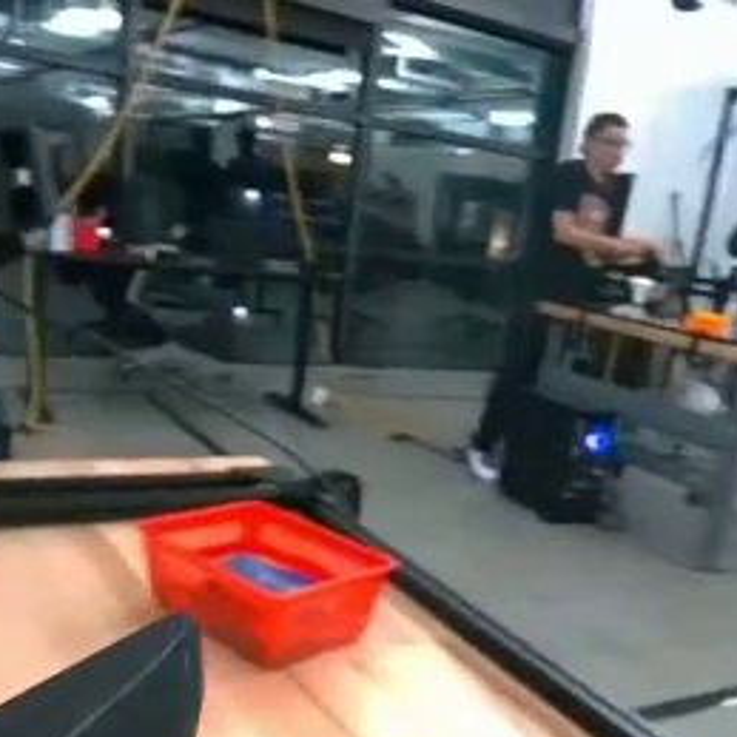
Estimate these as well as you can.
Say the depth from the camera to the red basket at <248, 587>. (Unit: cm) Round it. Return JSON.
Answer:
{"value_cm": 58}
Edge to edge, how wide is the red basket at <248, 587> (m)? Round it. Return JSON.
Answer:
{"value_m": 0.17}
